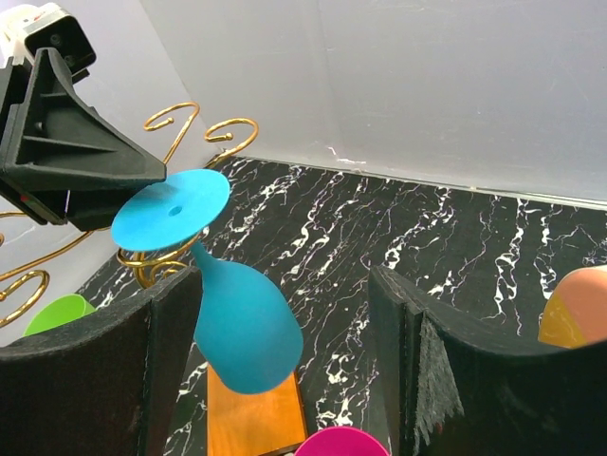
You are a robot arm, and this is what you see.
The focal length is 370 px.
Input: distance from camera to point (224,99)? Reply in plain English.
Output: It's 33.7 in away.
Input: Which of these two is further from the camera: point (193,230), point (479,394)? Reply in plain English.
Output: That's point (193,230).
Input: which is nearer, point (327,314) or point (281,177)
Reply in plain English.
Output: point (327,314)
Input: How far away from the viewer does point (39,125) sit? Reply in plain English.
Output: I'd say 8.7 in.
